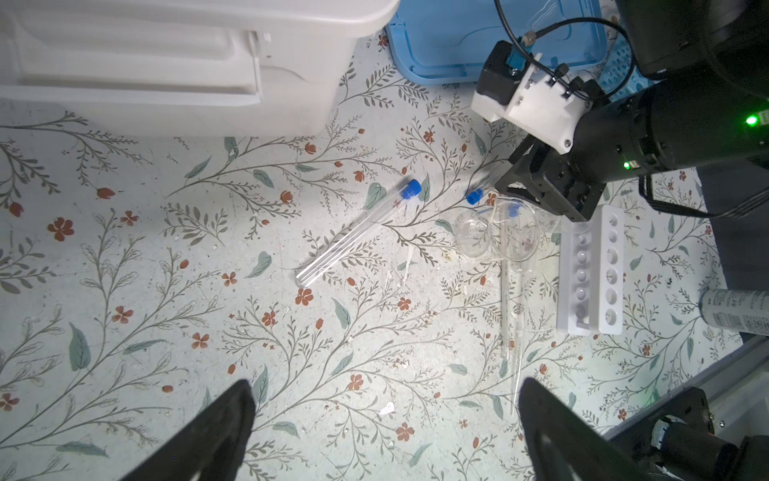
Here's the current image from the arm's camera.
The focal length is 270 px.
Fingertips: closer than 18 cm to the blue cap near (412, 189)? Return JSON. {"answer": false}
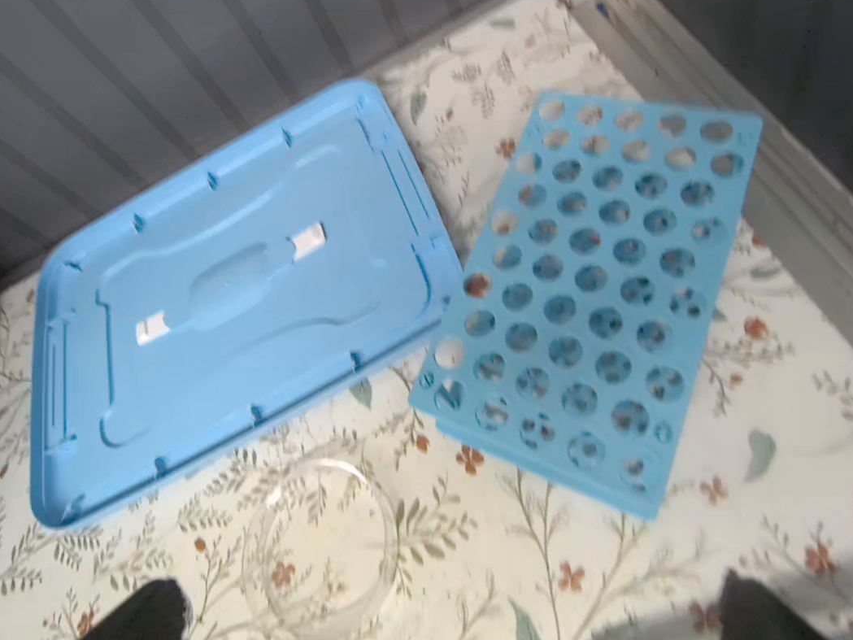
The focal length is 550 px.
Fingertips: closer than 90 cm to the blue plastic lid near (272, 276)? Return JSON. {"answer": true}
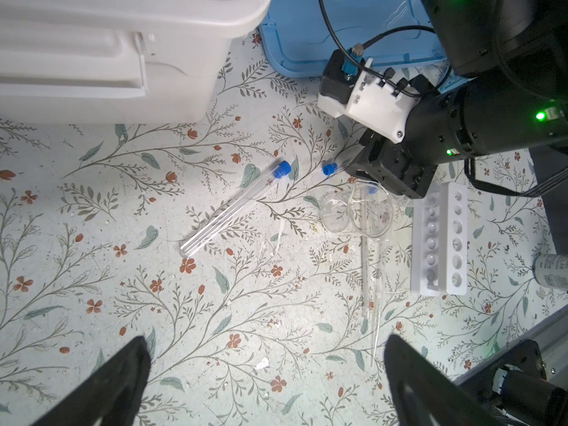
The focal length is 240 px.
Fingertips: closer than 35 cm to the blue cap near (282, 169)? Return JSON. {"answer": true}
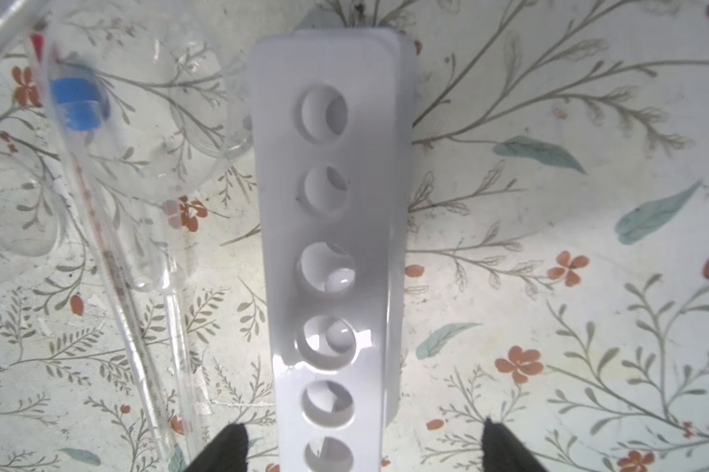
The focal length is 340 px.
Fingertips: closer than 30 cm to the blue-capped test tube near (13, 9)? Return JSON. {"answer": true}
